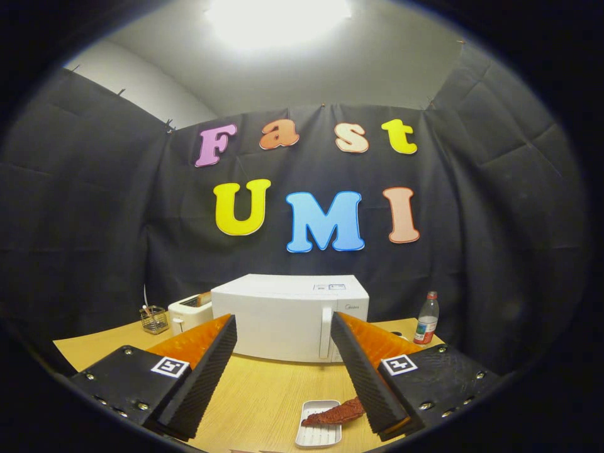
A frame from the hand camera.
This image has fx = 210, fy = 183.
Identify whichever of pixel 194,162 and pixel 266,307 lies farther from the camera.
pixel 194,162
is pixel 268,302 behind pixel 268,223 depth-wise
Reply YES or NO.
NO
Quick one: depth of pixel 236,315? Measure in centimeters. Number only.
46.0
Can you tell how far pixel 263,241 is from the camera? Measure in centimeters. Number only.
93.9
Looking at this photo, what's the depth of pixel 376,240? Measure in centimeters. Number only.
88.8
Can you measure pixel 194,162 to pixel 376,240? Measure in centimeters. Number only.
112.7
